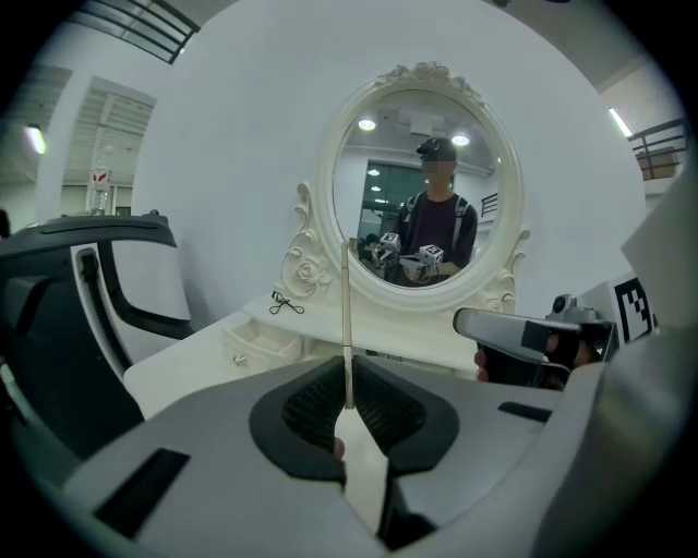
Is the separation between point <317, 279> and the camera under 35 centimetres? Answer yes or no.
No
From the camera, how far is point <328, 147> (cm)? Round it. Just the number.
36
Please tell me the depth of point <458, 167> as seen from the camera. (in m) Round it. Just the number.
0.35
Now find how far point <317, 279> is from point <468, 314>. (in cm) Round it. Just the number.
37
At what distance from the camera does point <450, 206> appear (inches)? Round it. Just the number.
15
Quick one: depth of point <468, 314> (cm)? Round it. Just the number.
12
